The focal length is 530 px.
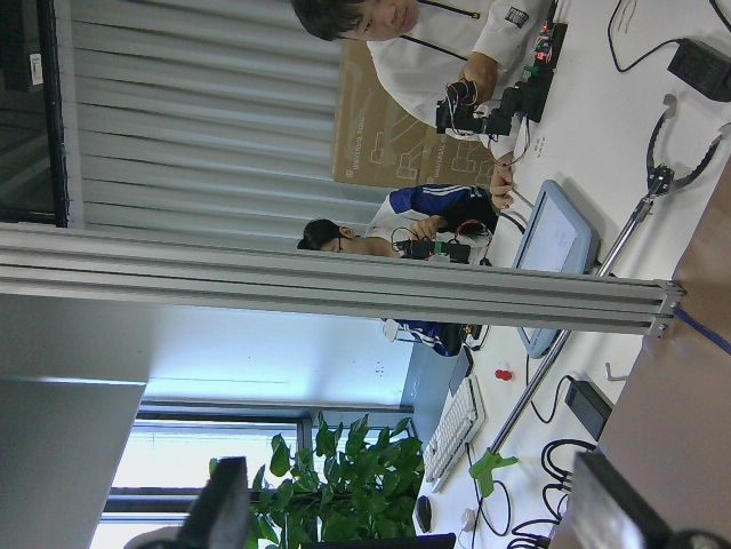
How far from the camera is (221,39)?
3014mm

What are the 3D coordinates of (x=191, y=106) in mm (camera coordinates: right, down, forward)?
(-1049, -995, 3155)

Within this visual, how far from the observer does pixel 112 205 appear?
3.36 meters

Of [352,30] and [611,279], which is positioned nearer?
[611,279]

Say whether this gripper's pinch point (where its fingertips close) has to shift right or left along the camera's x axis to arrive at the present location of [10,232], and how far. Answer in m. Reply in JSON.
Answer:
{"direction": "left", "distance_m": 0.340}

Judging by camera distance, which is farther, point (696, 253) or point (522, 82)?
point (522, 82)

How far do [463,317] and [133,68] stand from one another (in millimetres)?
3108

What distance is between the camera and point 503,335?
1229 millimetres

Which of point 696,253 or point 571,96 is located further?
point 571,96

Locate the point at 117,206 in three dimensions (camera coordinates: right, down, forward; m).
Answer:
(-1.590, -0.432, 3.366)

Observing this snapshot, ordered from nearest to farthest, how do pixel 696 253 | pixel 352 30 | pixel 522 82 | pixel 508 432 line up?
pixel 696 253
pixel 508 432
pixel 522 82
pixel 352 30

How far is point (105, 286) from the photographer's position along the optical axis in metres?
0.51

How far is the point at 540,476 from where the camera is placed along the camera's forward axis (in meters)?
1.02

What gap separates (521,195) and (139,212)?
2.85m

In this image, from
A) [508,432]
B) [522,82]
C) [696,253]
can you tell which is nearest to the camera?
[696,253]

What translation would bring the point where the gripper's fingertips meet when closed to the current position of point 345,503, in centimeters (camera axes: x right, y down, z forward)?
(-13.8, 123.7, 284.2)

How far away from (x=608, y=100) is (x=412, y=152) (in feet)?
7.06

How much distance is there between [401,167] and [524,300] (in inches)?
100.24

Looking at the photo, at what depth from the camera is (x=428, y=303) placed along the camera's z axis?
56.7cm

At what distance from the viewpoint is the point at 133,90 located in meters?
3.09

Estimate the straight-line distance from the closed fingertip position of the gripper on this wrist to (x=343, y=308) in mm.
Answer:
399

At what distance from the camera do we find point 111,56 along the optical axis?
118.25 inches

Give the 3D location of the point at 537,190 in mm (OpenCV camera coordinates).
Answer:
(361, -179, 1131)

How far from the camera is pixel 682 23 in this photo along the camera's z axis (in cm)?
75.1

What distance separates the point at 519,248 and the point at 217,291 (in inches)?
29.86

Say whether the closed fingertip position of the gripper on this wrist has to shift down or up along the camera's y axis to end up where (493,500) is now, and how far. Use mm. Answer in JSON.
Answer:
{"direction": "down", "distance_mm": 456}

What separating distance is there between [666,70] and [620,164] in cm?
15.2
